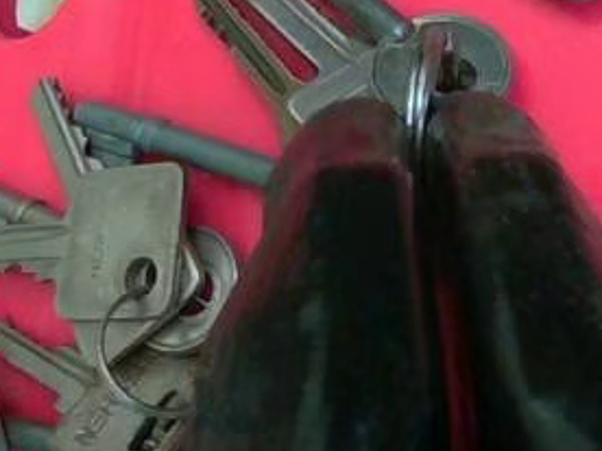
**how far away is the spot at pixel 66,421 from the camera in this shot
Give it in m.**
around 0.138 m

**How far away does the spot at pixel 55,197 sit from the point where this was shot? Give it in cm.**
around 15.8 cm

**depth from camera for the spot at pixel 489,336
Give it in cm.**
around 6.2 cm

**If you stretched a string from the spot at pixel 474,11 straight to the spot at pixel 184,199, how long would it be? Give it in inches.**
around 2.0 in

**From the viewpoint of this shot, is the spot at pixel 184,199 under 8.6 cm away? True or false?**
false

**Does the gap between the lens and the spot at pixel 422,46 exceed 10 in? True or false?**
false

